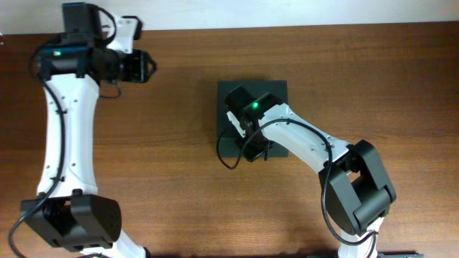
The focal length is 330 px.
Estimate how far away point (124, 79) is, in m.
0.659
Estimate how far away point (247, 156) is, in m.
0.793
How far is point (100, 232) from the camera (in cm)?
45.7
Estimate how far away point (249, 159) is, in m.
0.790
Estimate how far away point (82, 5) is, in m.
0.535
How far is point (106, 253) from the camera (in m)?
0.534
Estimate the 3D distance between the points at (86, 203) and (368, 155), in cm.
39.6
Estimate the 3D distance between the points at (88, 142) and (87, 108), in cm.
5.1
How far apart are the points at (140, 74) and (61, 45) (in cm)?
17.1
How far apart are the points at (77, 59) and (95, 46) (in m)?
0.049
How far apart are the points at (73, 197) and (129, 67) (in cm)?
30.5
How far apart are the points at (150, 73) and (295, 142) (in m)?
0.357
